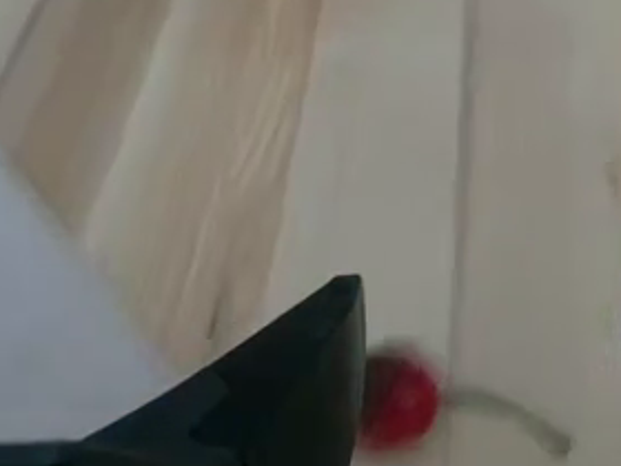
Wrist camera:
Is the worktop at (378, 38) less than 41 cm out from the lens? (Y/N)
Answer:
Y.
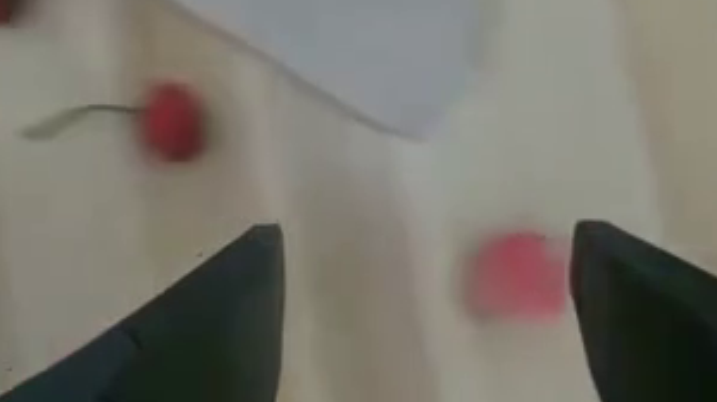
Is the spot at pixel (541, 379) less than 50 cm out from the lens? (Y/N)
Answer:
Y.
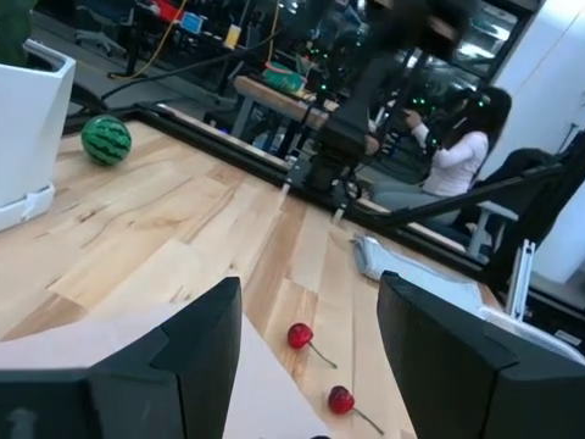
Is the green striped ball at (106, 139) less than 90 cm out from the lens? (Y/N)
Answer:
Y.
